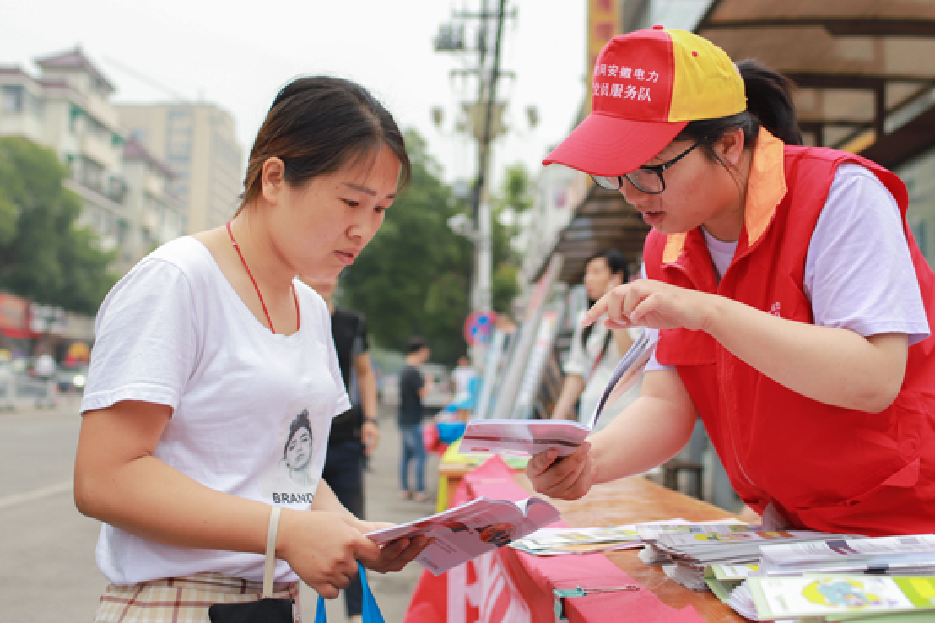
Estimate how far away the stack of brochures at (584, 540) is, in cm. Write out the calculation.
Edge pixels: (508, 545), (642, 540)
Physical size ≈ 32.9 cm
Apparent size = √((642 − 508)² + (545 − 540)²) = 134 px
Focal length ≈ 730 px
Depth = focal length × physical size ÷ apparent size = 730 × 32.9 ÷ 134 = 179.2 cm
